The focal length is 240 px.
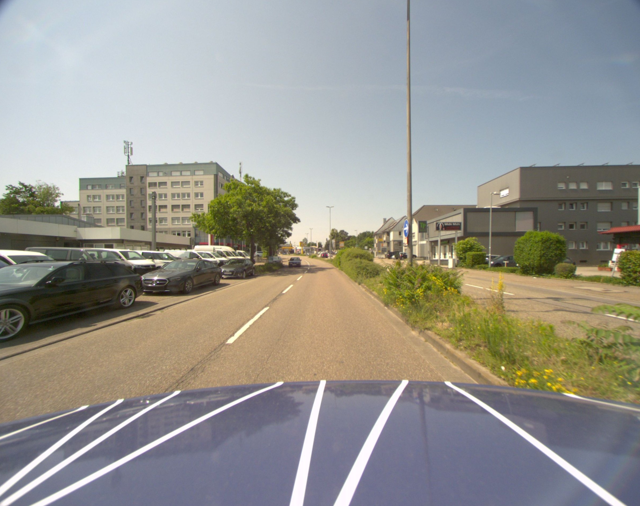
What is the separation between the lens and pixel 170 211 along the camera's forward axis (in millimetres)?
60608

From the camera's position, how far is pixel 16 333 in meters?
4.83

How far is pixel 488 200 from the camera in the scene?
136 ft

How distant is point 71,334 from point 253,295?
589 centimetres

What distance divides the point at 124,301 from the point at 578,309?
14.0 meters

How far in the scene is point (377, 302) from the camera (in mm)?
8171

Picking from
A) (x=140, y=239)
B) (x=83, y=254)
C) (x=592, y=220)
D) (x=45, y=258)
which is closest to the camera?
(x=45, y=258)

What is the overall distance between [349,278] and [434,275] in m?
9.47

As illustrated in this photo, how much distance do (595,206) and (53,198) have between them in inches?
3775

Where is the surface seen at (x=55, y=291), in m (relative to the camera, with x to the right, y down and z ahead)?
(-6.01, 0.88, 5.58)

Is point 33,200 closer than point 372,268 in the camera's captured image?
No

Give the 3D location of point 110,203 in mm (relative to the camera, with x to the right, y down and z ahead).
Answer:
(-52601, -12255, 62067)

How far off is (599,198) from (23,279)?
53978 millimetres

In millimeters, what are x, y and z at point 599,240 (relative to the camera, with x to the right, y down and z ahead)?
(39820, -1725, 34088)

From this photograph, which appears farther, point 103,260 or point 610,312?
point 103,260

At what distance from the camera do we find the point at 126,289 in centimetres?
751

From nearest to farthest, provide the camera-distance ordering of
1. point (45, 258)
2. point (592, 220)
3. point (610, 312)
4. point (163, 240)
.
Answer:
1. point (610, 312)
2. point (45, 258)
3. point (163, 240)
4. point (592, 220)

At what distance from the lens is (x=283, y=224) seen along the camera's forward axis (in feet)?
111

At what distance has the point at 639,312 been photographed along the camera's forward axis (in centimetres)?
721

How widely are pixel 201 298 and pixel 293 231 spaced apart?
25.1m

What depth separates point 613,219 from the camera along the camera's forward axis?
3389 centimetres

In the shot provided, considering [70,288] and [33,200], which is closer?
[70,288]

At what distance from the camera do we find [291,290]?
39.7ft
